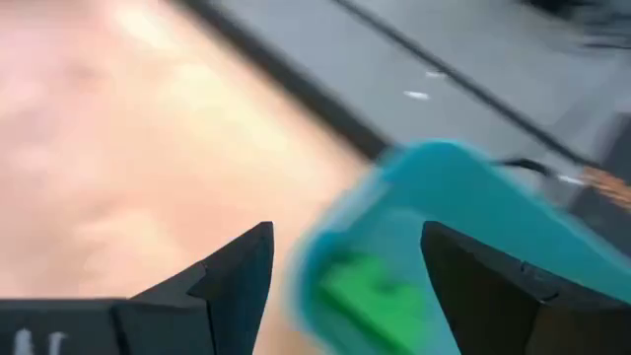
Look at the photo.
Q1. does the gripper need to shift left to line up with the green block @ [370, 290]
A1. No.

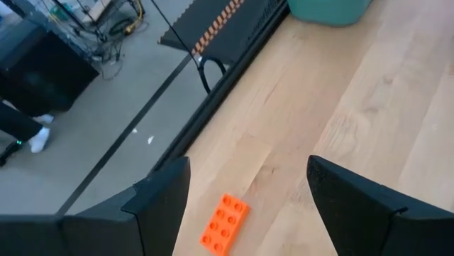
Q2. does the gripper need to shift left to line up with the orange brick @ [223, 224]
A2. Yes.

